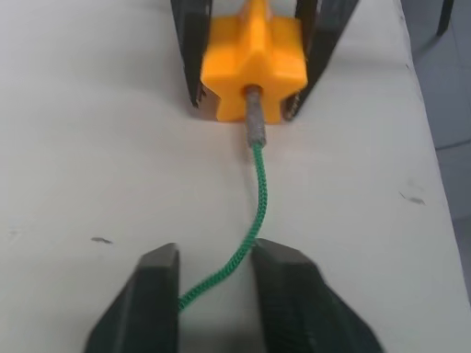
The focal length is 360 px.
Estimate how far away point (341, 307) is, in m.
0.070
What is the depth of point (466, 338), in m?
0.094
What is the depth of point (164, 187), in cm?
11.6
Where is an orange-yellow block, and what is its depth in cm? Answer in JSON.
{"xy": [255, 48], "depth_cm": 10.2}
